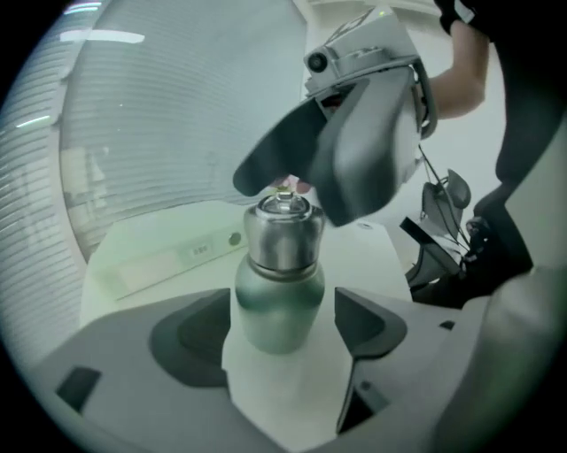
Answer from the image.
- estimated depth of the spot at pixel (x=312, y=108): 103 mm
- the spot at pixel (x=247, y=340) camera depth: 108 mm
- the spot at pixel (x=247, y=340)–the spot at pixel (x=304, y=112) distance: 232 mm
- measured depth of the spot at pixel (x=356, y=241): 334 mm
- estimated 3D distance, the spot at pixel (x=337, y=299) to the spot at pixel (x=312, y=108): 159 mm
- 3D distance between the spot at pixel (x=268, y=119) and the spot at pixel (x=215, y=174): 388 mm
